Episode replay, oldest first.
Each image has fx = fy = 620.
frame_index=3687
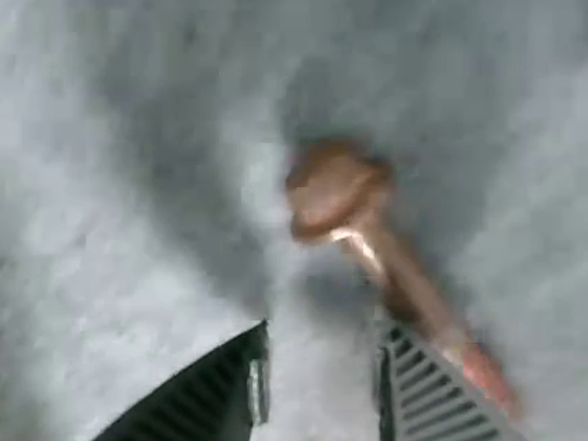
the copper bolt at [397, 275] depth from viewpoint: 121 millimeters
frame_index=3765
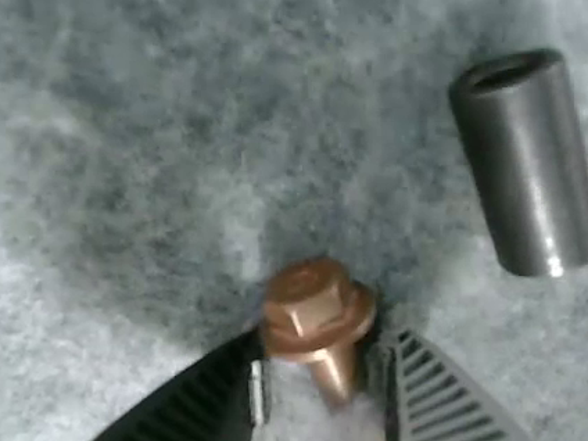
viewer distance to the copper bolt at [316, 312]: 107 millimeters
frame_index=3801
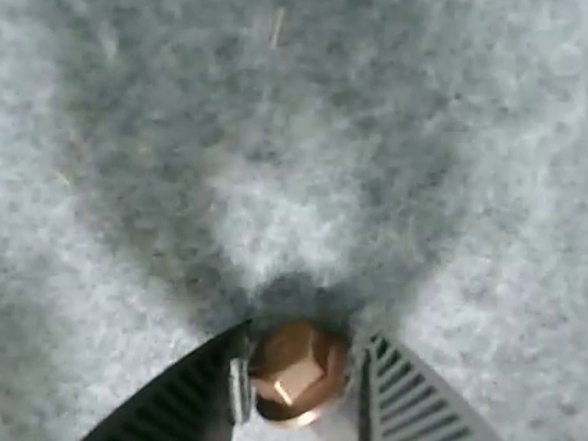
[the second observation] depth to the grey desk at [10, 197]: 100 millimeters
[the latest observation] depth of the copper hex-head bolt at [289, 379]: 111 millimeters
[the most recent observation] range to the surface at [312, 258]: 110 millimeters
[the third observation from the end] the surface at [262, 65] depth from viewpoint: 108 millimeters
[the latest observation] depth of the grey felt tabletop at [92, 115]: 100 millimeters
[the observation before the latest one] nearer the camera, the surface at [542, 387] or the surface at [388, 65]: The surface at [388, 65]
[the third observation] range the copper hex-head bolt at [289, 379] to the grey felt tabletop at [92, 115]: 56 millimeters
